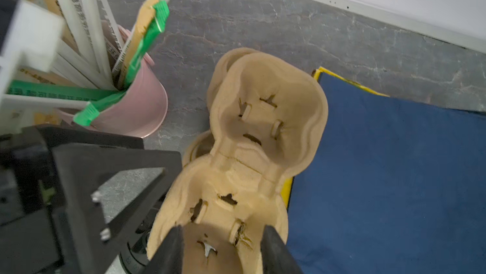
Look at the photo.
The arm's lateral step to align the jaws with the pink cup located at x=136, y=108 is nine centimetres to the left.
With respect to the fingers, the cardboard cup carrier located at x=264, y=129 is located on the right.
